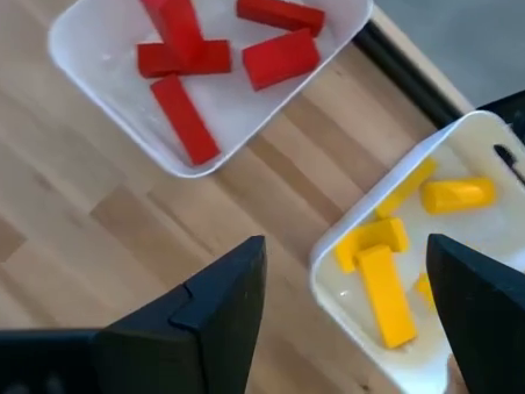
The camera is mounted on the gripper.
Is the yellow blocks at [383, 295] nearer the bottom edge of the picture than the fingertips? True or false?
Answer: True
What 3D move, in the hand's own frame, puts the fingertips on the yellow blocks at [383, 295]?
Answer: Right 51 millimeters, down 156 millimeters and forward 187 millimeters
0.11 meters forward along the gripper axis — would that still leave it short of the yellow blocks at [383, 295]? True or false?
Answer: True
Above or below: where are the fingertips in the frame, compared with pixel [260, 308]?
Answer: Above
